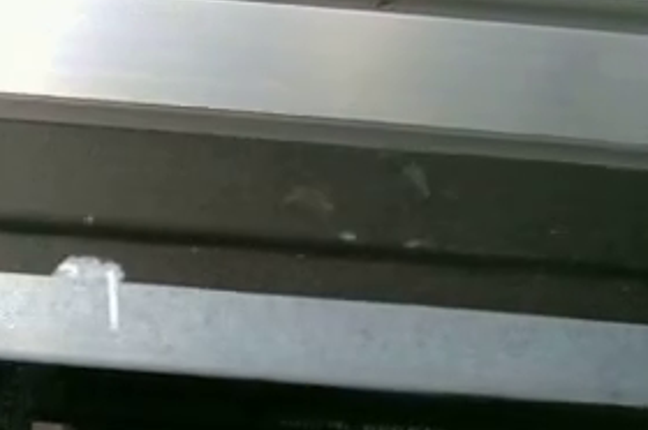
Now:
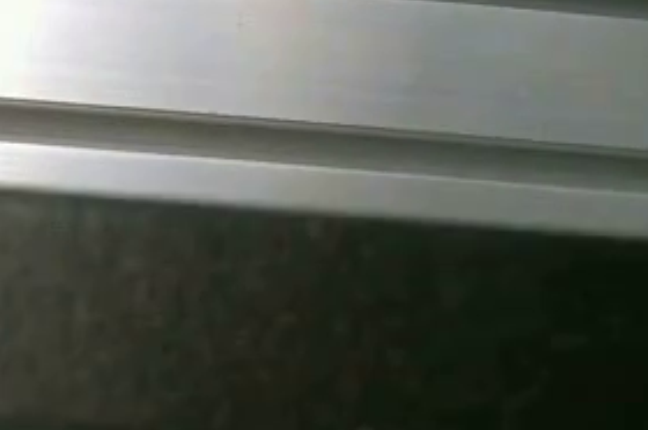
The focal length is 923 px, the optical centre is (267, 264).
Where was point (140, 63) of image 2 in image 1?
[322, 81]
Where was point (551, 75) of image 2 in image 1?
out of view
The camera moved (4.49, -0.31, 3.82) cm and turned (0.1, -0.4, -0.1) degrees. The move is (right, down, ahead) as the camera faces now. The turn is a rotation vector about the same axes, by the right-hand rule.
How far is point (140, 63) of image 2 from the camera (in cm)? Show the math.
Same point in image 1: (322, 81)
Lens distortion: small
Without the rotation = (322, 81) rotated by (-0.1, 0.4, 0.1) degrees = (329, 83)
Parallax in x = 329 − 140 = 189 px
Pixels from centre = 329 − 267 = 62 px
Depth = (focal length × move right − pixels from centre × move ahead) / parallax = (923 × 4.49 − 62 × 3.82) / 189 = (4144.27 − 236.84) / 189 = 3907.43 / 189 = 20.7 cm
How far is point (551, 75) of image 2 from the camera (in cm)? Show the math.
Same point in image 1: out of view, so can't triangulate
Estimated depth ≈ 20.6 cm
